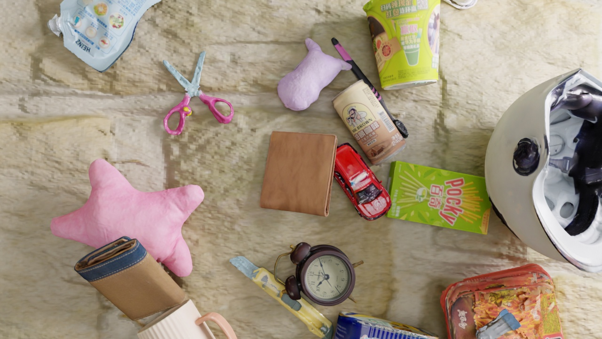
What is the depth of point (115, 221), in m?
0.538
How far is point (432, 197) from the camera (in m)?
0.632
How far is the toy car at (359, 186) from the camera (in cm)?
61.8
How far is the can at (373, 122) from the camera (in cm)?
62.4
